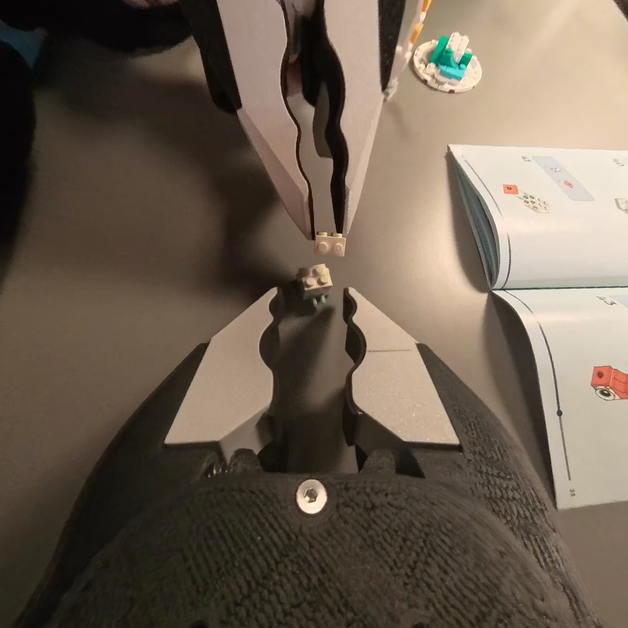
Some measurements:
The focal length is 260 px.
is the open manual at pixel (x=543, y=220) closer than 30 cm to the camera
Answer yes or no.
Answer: Yes
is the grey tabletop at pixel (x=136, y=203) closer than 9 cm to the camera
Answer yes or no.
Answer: No
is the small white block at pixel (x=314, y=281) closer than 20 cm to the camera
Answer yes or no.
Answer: Yes
